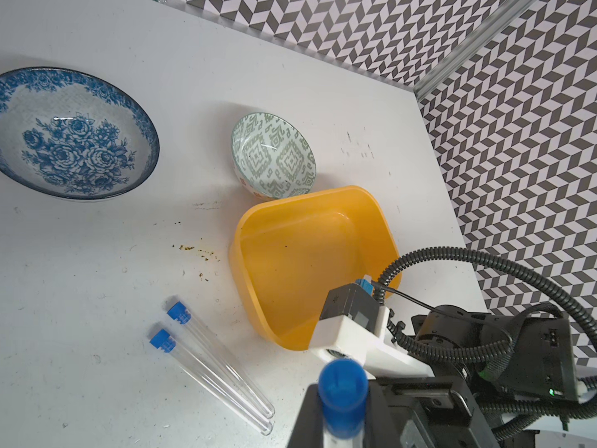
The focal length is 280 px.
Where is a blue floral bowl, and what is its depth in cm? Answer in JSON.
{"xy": [62, 131], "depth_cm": 27.5}
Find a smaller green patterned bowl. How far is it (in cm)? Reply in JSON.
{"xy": [274, 157], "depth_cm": 42.5}
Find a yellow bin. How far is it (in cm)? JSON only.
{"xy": [310, 241], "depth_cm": 43.9}
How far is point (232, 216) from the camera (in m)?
0.376
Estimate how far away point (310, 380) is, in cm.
37.6
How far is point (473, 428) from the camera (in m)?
0.172
